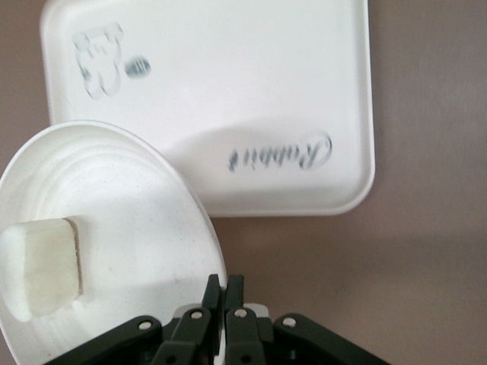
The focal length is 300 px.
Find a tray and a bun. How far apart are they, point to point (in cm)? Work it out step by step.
Tray: at (228, 91), depth ≈ 24.9 cm
Bun: at (42, 266), depth ≈ 18.6 cm
Offset across the image ≈ 17.4 cm
Depth offset = 24.9 − 18.6 = 6.3 cm
Total distance = √(offset across the image² + depth offset²) = √(17.4² + 6.3²) = 18.5 cm
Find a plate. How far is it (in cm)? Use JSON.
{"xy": [114, 205], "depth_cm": 17.6}
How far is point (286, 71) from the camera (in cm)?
23.3
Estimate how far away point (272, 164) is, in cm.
24.2
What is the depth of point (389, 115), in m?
0.214
